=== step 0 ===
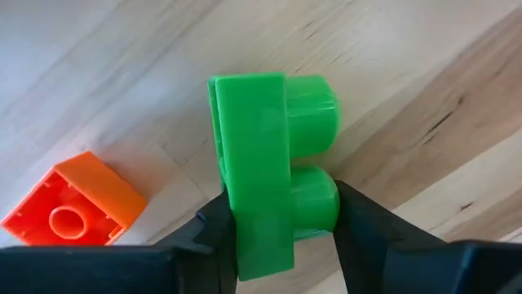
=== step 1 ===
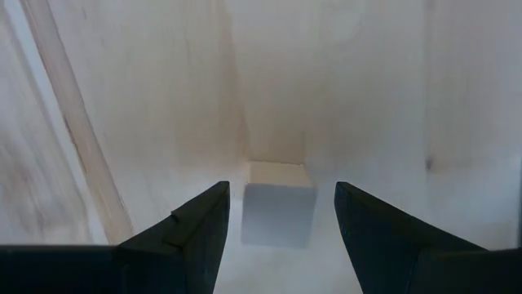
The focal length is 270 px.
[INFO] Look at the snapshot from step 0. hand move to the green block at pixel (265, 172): left 0.9 centimetres, up 2.2 centimetres, back 2.5 centimetres
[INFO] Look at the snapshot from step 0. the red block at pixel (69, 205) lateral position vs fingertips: left 7.8 centimetres
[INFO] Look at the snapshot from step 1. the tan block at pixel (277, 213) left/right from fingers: left 0.4 centimetres
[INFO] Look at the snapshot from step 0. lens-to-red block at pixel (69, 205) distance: 9.2 centimetres
